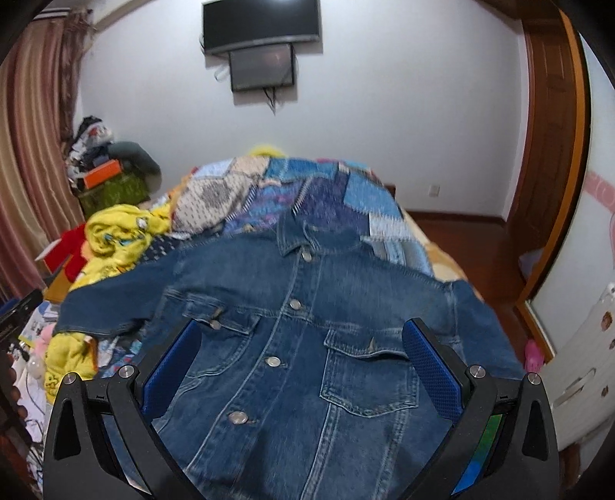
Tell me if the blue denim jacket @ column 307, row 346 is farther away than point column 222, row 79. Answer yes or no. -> No.
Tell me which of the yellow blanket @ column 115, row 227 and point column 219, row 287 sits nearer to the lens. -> point column 219, row 287
